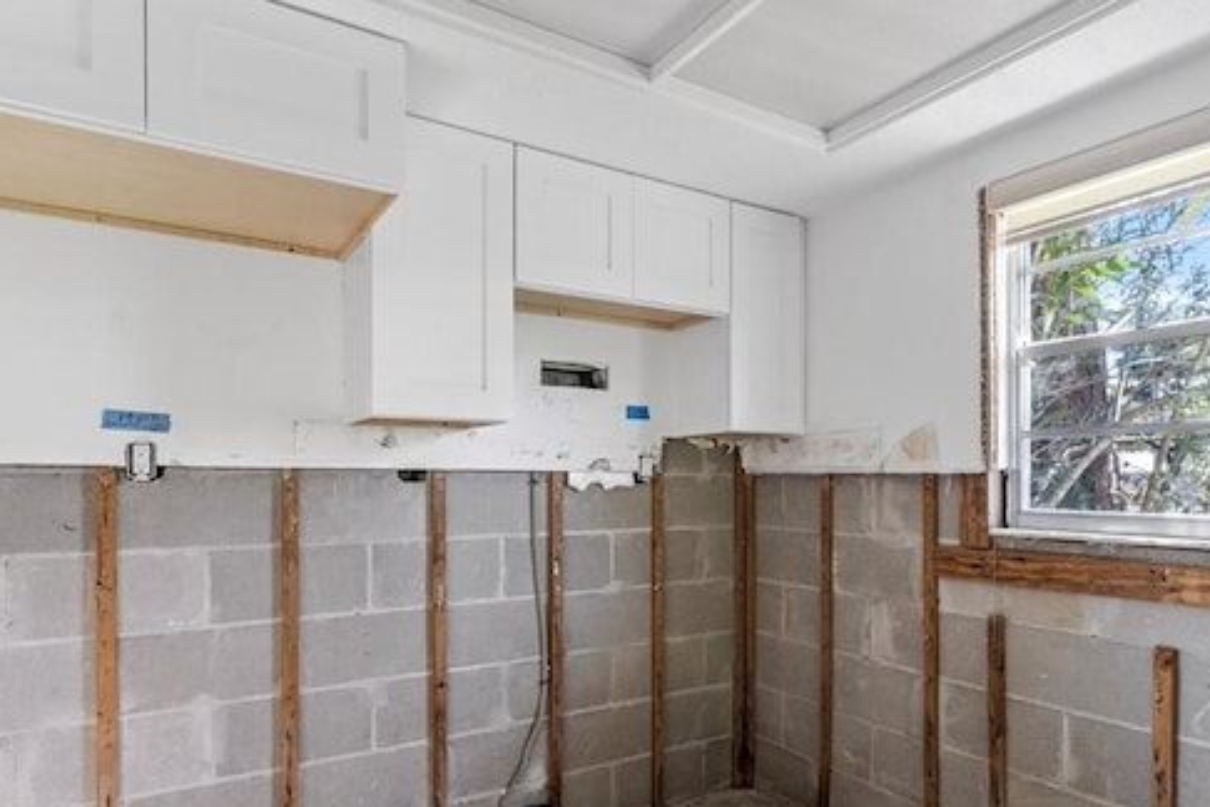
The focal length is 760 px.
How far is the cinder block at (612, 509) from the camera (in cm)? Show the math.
Edge pixels: (564, 509), (649, 509)
Real span ≈ 35.5 cm
Apparent span = 649 - 564 = 85 px
Distance from the camera = focal length × real span / apparent span = 760 × 35.5 / 85 = 317.4 cm
